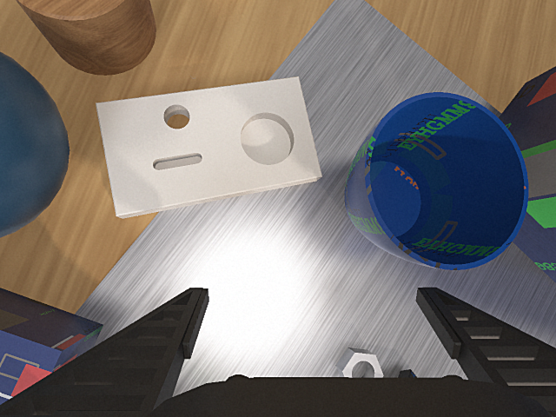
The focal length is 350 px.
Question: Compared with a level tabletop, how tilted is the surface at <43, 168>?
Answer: 77°.

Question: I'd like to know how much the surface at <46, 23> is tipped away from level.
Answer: 90°.

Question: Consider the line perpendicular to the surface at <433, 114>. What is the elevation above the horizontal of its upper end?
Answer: 8°.

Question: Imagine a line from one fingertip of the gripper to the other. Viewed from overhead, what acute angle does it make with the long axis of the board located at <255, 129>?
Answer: 13°.

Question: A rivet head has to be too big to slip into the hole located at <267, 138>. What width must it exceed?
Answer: 23 mm.

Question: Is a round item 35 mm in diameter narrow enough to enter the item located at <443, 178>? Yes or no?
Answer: Yes.

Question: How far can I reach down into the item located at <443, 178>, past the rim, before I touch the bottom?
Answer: 47 mm.

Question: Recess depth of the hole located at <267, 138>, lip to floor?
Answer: 7 mm.

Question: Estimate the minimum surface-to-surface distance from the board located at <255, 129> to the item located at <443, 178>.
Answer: 10 mm.

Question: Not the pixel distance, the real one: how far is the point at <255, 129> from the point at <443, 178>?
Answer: 86 mm.

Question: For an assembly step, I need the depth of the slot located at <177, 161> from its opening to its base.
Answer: 6 mm.

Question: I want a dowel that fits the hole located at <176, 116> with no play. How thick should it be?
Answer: 11 mm.

